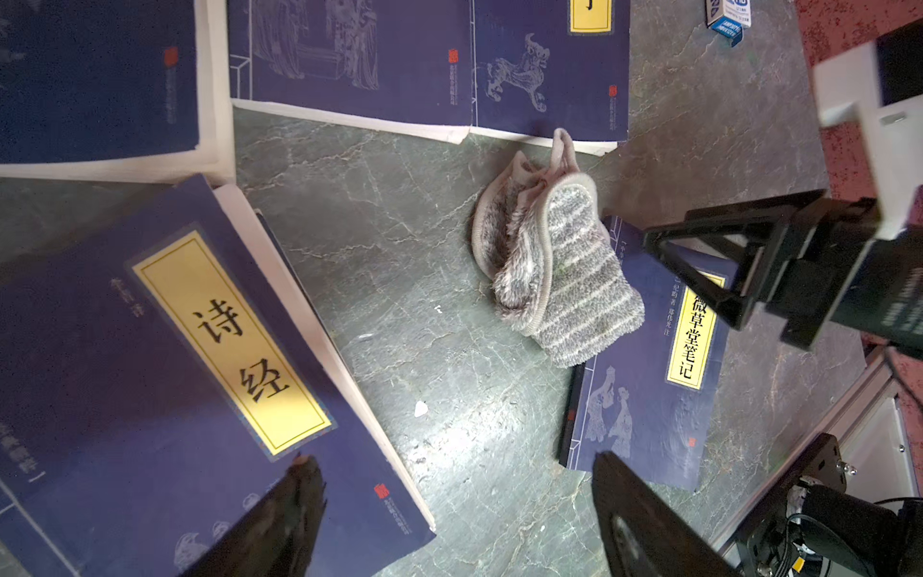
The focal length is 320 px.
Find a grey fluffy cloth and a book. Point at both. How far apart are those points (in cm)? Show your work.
Grey fluffy cloth: pixel (568, 301), depth ≈ 20.1 cm
Book: pixel (174, 361), depth ≈ 13.0 cm
Offset in the image plane ≈ 18.4 cm
Depth offset = 20.1 - 13.0 = 7.1 cm
Straight-line distance = sqrt(offset in the image plane^2 + depth offset^2) = sqrt(18.4^2 + 7.1^2) = 19.7 cm
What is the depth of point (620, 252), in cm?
25.8
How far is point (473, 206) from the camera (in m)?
0.224
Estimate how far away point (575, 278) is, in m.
0.200
